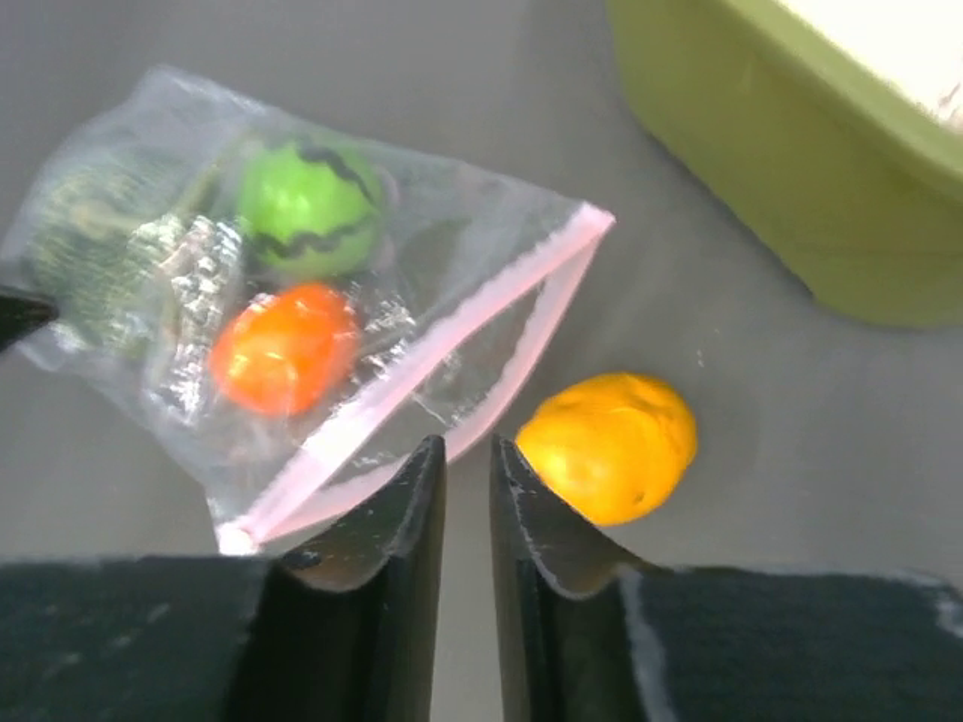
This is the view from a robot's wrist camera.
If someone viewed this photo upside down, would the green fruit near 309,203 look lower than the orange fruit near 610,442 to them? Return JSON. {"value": "yes"}
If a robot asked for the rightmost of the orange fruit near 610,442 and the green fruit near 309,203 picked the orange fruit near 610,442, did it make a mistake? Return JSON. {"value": "no"}
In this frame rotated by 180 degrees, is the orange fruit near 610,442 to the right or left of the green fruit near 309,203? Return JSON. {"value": "left"}
